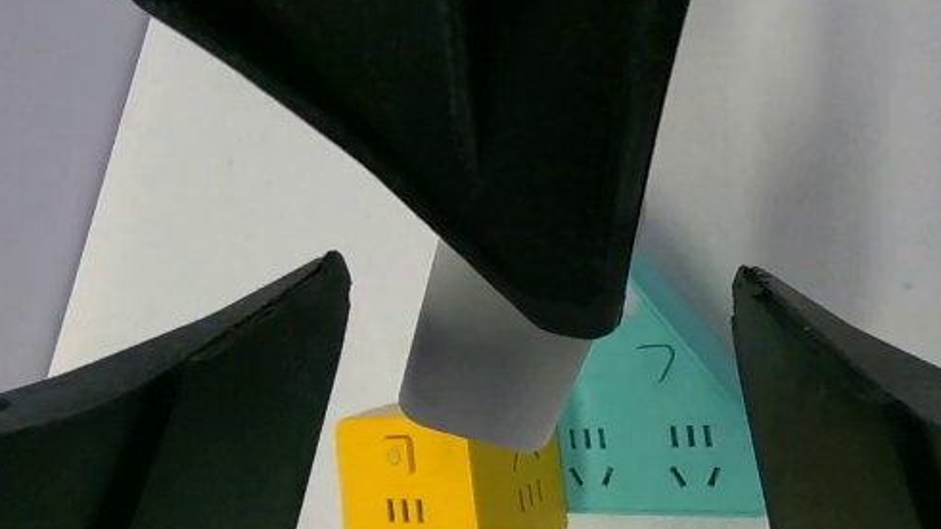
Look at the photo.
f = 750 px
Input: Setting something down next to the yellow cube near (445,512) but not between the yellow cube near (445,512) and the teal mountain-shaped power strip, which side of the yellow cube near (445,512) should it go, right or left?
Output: left
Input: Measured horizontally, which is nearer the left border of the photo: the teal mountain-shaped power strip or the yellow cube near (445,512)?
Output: the yellow cube
